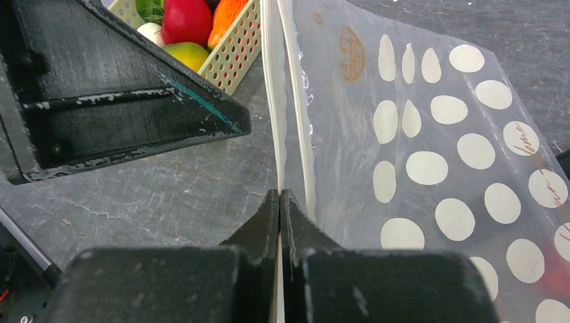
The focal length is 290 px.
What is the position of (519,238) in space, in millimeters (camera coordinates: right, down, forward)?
(220, 71, 268)

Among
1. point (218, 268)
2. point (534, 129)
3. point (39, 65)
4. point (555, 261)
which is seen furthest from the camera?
point (534, 129)

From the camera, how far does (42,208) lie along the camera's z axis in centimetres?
39.1

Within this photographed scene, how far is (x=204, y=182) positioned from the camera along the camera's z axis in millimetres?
360

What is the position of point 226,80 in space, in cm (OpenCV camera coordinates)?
(-7.3, -10.5, 37.3)

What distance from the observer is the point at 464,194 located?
0.289 meters

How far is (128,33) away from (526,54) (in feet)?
1.425

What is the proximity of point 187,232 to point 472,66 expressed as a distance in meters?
0.388

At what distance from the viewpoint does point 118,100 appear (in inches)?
4.28

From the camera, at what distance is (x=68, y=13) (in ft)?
0.324

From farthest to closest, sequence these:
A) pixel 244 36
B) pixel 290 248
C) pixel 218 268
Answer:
pixel 244 36 → pixel 290 248 → pixel 218 268

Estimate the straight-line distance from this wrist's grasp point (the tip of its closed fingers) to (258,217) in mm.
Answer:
44

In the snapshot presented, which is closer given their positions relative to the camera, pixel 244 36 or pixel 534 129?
pixel 534 129

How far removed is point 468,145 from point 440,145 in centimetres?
2.8

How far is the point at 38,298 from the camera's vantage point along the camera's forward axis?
330mm

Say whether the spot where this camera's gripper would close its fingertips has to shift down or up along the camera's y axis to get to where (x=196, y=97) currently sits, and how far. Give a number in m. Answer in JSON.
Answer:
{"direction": "up", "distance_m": 0.044}

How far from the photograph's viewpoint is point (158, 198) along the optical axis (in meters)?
0.364

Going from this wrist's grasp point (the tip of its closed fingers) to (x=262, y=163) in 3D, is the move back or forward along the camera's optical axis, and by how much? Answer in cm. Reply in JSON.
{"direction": "forward", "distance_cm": 20.6}

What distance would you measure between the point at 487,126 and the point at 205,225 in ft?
1.086

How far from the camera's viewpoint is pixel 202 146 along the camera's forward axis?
38.2cm

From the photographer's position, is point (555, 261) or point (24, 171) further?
point (555, 261)

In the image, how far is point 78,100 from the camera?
0.103 meters

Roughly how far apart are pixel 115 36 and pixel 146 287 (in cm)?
10.6

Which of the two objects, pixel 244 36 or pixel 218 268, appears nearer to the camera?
pixel 218 268

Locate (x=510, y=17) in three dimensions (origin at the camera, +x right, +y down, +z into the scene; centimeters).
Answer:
(29.4, -18.8, 37.3)

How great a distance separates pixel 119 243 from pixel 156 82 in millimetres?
306

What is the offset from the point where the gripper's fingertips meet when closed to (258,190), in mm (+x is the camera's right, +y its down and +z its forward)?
(-28, 16, 193)
